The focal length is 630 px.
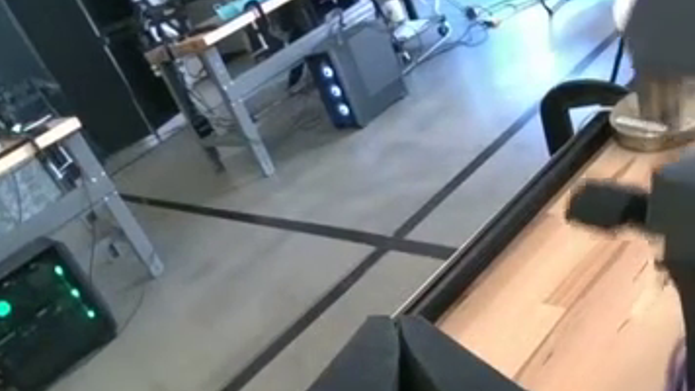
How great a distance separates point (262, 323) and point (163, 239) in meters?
1.365

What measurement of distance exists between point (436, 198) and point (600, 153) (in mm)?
2020

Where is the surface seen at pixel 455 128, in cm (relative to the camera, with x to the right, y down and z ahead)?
(55.2, -34.0, 328.3)

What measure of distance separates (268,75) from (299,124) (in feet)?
2.632

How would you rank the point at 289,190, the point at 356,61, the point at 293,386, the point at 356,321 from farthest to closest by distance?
the point at 356,61 → the point at 289,190 → the point at 356,321 → the point at 293,386

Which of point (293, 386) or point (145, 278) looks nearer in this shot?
point (293, 386)

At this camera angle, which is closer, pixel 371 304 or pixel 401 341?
pixel 401 341

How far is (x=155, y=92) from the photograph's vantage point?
16.606 feet

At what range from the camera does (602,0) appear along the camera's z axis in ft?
13.589

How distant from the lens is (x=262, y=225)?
313.3 cm

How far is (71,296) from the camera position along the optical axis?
2548 mm

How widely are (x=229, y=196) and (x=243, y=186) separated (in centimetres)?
12.0

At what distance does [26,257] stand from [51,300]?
0.645ft

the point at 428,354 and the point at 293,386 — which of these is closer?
the point at 428,354

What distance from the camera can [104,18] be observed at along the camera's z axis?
4.762 metres

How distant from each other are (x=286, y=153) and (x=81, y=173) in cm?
137.3

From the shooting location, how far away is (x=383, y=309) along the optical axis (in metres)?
2.115

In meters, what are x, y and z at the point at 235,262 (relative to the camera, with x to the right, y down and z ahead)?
(-0.515, 0.310, 2.880)

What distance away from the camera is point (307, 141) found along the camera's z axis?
402.2 centimetres

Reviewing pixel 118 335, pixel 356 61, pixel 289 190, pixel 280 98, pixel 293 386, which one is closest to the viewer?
pixel 293 386

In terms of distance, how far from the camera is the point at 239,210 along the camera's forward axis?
11.302 ft

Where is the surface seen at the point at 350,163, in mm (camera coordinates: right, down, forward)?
(13, -168, 3432)

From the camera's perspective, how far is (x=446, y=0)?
16.570 ft
